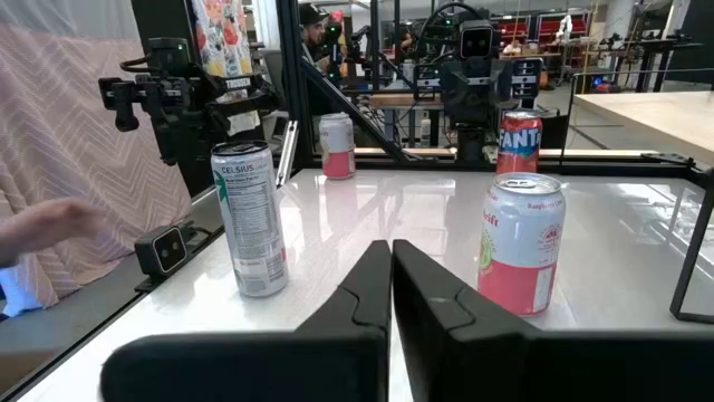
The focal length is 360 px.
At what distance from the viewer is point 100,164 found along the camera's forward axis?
1.759 metres

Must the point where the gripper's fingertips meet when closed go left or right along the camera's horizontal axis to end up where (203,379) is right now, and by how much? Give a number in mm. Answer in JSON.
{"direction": "left", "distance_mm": 26}

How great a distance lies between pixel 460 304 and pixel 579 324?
1.045 feet

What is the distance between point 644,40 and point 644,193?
154.68 inches

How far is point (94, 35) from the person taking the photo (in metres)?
1.810

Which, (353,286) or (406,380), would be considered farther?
(406,380)

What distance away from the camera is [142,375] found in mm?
37

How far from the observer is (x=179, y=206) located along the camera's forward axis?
2.268 m

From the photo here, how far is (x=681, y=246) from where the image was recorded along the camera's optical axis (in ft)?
1.394

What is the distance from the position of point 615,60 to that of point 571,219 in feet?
13.187

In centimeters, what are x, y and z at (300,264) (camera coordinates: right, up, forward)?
(-6.7, -7.6, 43.4)

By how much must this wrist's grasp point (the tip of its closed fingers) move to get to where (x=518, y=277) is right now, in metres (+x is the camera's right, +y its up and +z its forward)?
(0.130, -0.048, 0.202)

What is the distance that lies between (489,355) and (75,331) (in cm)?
42.9

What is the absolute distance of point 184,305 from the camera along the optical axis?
371 mm

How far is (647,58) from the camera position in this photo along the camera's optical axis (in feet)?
11.149

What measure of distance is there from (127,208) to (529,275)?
81.79 inches

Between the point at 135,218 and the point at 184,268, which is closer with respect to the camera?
the point at 184,268

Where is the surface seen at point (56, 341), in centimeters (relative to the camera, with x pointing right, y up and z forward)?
(-27.9, -13.0, 33.2)

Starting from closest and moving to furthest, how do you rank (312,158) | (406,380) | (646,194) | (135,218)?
(406,380), (646,194), (312,158), (135,218)

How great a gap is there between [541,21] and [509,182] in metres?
4.318

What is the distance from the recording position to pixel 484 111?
0.668 m

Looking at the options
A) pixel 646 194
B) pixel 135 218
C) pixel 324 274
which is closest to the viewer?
pixel 324 274

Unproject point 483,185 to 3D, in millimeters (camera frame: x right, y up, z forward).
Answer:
(227, 26, 643)

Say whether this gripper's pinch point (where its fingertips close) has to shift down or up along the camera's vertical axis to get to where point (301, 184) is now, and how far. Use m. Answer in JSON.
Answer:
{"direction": "up", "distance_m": 0.049}

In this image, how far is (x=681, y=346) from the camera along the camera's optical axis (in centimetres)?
3.5

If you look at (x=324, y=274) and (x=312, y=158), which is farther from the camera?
(x=312, y=158)

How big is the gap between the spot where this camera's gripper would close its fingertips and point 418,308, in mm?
35
